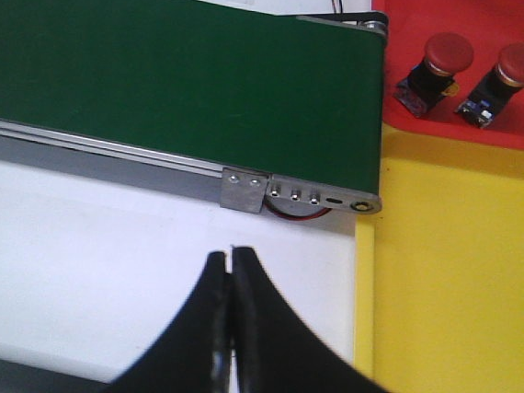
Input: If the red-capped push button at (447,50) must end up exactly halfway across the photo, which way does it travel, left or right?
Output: left
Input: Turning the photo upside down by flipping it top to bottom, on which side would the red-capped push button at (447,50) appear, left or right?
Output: right
